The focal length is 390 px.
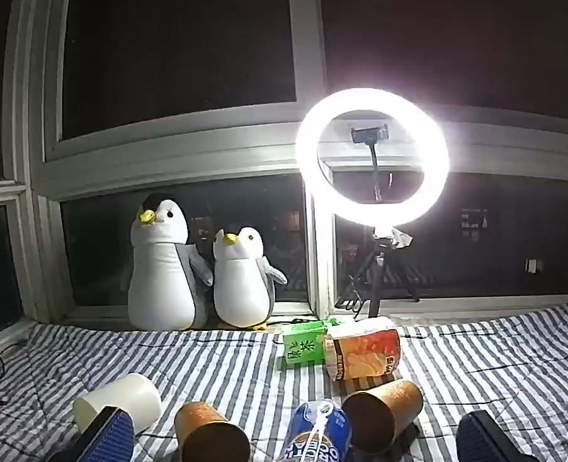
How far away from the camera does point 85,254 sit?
3.047ft

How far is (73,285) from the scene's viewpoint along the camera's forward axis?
94.3 centimetres

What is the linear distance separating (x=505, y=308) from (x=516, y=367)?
33.0 centimetres

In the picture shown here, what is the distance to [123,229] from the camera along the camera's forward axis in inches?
35.55

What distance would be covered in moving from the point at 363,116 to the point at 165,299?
52.4cm

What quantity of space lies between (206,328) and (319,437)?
0.51 m

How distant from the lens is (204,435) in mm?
327

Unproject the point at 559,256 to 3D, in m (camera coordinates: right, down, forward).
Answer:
(0.678, 0.034, 0.790)

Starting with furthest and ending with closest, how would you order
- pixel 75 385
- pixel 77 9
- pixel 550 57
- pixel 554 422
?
pixel 77 9, pixel 550 57, pixel 75 385, pixel 554 422

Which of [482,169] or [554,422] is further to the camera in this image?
[482,169]

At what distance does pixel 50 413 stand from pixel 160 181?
0.54m

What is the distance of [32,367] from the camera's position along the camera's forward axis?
1.947 ft

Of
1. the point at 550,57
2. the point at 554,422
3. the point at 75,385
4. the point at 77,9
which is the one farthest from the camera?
the point at 77,9

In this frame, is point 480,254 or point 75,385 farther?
point 480,254

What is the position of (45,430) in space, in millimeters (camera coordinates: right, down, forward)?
(-325, 250, 400)

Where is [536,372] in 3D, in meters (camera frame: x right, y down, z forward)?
(0.387, 0.199, 0.474)

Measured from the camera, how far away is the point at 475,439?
3.33 inches

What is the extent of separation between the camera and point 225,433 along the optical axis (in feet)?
1.09

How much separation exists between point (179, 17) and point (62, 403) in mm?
816

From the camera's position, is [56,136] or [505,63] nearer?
[505,63]

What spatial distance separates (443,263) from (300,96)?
0.48 metres

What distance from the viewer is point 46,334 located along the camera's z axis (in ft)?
2.38

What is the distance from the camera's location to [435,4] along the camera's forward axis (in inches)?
28.98
